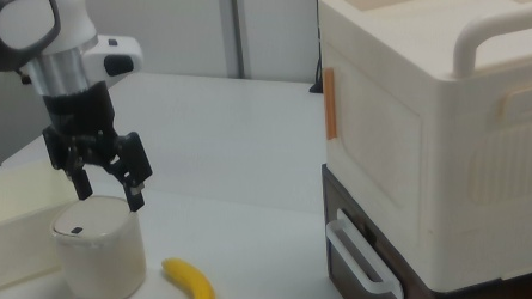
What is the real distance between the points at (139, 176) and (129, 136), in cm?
4.8
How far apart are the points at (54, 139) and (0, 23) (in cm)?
23.8
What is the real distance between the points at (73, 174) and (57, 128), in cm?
9.7
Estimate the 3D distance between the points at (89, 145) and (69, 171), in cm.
6.9
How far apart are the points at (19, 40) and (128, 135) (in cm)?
18.1
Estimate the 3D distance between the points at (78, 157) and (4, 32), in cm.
22.9
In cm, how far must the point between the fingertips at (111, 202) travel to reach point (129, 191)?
5.8
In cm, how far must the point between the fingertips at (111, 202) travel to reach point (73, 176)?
6.1
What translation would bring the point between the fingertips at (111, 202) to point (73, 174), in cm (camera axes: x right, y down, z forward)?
-4.9, -3.7, -0.2
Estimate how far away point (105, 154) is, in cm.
87.0
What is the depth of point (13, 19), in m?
0.700
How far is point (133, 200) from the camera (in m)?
0.897
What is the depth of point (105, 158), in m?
0.872
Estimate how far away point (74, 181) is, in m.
0.939
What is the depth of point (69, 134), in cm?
84.5
